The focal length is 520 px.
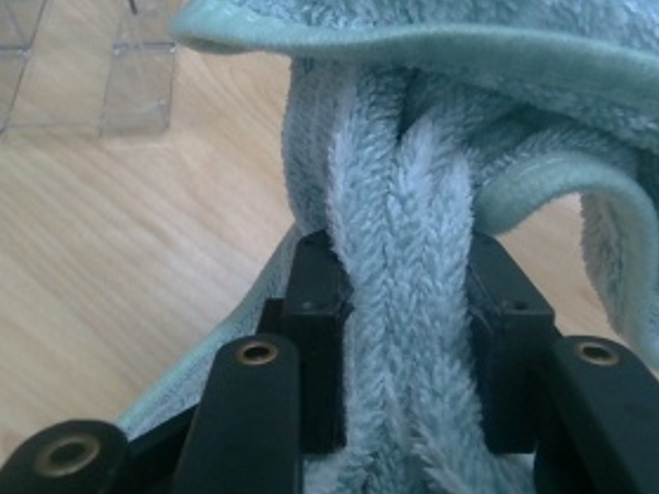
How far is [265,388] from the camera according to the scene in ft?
0.210

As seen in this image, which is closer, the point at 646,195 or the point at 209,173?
the point at 646,195

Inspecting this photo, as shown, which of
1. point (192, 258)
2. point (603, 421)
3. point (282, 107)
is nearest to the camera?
point (603, 421)

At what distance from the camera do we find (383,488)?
0.083 meters

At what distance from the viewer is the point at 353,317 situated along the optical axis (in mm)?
87

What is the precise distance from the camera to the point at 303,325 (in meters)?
0.076

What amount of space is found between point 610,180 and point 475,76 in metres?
0.031

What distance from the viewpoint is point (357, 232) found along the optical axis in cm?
9.0

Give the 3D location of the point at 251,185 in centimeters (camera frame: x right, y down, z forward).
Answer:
(-4.5, -3.6, 30.1)

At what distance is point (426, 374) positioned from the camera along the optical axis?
0.083 meters

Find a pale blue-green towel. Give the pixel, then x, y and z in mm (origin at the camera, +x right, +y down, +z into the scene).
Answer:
(509, 100), at (32, -26, 90)

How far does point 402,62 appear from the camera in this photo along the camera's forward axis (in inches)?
3.40

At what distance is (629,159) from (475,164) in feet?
0.094

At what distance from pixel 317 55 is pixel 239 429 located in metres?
0.062

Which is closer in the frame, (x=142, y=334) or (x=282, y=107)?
(x=142, y=334)

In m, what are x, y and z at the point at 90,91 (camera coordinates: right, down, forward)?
(-0.154, -0.101, 0.336)

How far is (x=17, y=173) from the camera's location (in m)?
0.301

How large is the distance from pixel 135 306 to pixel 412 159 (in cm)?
20.9
